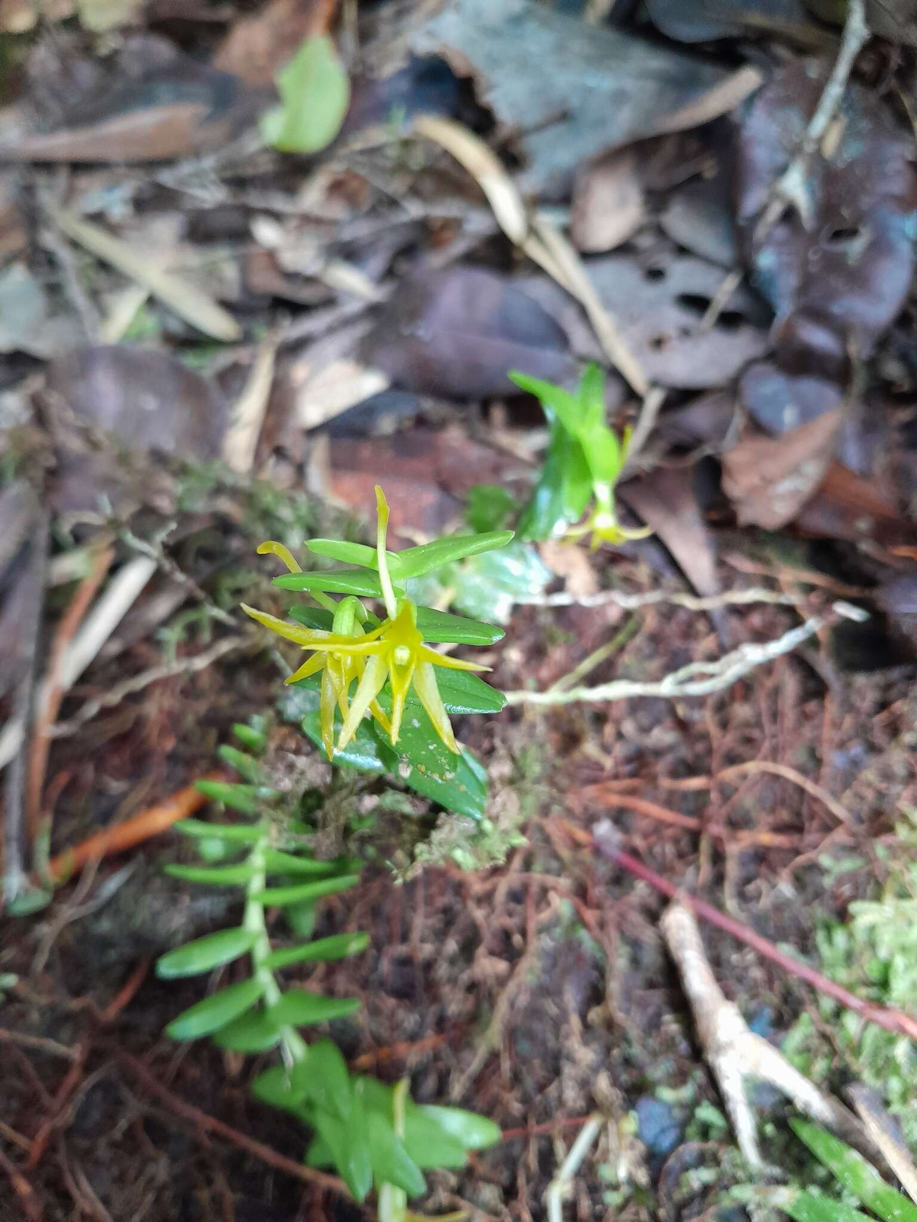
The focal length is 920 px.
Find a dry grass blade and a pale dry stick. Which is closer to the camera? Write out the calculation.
Dry grass blade: pixel (533, 237), depth ≈ 25.5 cm
Pale dry stick: pixel (695, 671), depth ≈ 21.8 cm
Depths: 21.8 < 25.5
Closer: pale dry stick
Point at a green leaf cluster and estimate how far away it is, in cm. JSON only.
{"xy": [282, 1012], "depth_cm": 17.9}
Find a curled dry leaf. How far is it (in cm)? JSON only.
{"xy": [466, 335], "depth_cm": 24.4}
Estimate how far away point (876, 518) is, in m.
0.218
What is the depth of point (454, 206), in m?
0.261
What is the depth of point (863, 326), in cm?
22.7
